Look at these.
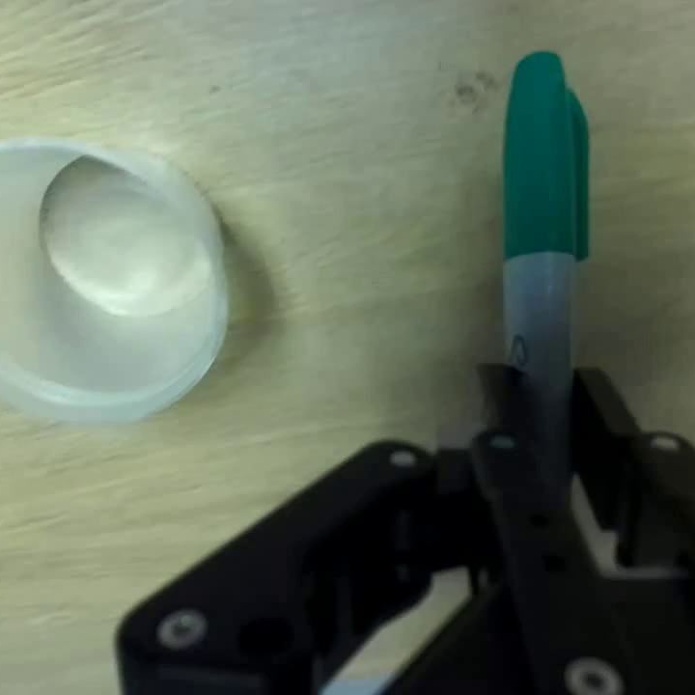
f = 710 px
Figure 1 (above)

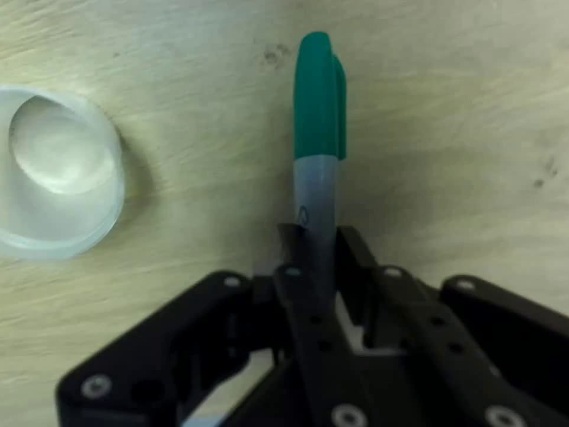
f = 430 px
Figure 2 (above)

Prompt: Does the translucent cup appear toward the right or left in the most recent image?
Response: left

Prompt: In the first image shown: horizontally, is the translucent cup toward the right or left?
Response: left

